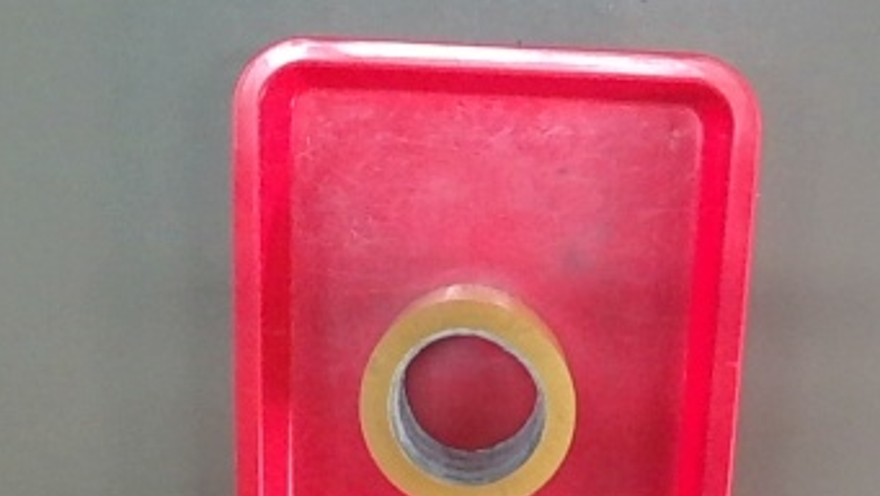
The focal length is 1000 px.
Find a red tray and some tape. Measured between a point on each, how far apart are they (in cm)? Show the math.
Red tray: at (545, 202), depth ≈ 53.6 cm
Tape: at (447, 479), depth ≈ 51.7 cm
Gap in the image plane ≈ 15.3 cm
Depth gap = 53.6 - 51.7 = 1.9 cm
Straight-line distance = √(gap in the image plane² + depth gap²) = √(15.3² + 1.9²) = 15.4 cm
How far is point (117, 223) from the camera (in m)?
0.538
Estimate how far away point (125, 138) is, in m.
0.529
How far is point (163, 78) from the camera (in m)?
0.524
